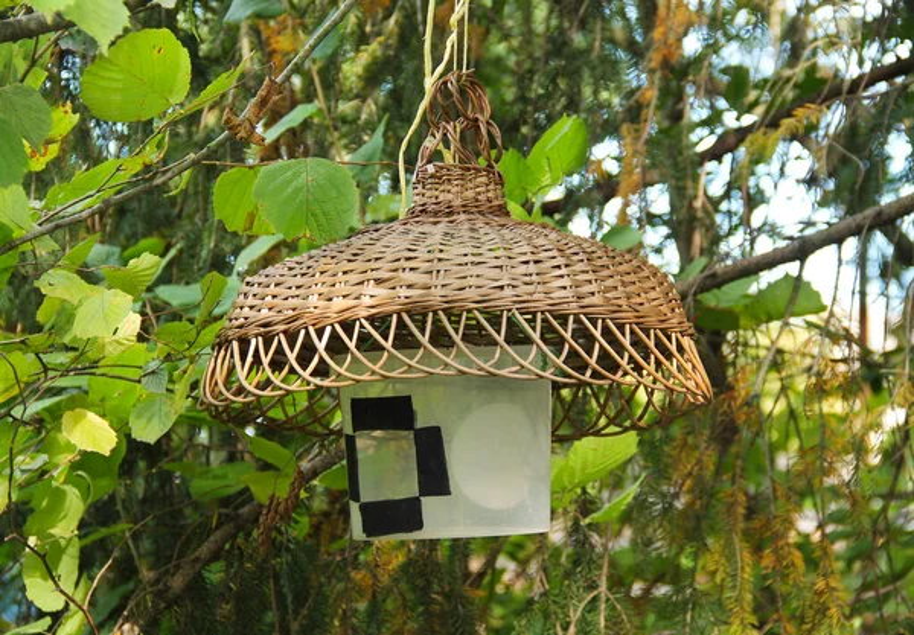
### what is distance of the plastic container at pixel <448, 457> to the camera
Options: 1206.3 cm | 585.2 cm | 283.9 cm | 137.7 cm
137.7 cm

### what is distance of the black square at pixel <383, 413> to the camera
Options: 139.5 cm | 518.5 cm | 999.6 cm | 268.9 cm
139.5 cm

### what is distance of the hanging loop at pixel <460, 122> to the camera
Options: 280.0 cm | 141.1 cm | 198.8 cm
141.1 cm

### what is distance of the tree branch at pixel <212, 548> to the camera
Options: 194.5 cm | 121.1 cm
194.5 cm

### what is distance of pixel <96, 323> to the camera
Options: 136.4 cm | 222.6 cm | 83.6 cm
136.4 cm

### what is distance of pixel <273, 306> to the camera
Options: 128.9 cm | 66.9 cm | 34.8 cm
128.9 cm

